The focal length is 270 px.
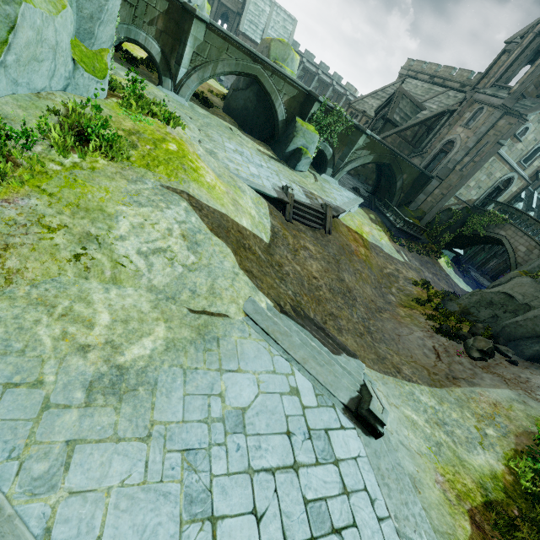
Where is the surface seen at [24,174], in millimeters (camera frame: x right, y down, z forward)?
(-5096, -1984, 5594)

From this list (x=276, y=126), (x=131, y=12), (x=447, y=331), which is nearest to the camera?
(x=447, y=331)

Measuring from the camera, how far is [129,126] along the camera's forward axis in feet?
29.0

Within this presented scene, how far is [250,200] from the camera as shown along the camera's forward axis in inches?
498

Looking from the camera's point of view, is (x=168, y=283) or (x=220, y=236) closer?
(x=168, y=283)

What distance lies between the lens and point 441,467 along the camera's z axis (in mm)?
7262

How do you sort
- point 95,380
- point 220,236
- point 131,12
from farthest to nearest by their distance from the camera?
point 131,12 → point 220,236 → point 95,380

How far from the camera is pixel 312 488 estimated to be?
4.58 metres

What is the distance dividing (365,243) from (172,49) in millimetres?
18036

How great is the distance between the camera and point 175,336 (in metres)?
5.36

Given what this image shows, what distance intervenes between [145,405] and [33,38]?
884cm

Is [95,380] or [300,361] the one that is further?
[300,361]

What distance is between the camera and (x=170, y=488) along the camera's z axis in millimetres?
3664

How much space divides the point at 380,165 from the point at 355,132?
25.9ft

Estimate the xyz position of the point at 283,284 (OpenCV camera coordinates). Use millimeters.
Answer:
(482, 544, 9953)

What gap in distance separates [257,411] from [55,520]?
9.85 ft

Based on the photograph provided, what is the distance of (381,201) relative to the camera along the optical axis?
30359 millimetres

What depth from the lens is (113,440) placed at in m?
3.72

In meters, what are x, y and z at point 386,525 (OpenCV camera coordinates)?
(2.04, 4.48, 4.74)

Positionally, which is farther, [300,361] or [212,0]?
[212,0]

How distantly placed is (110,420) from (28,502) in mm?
1053

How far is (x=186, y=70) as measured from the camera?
58.4ft

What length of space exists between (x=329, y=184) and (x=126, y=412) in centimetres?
2335
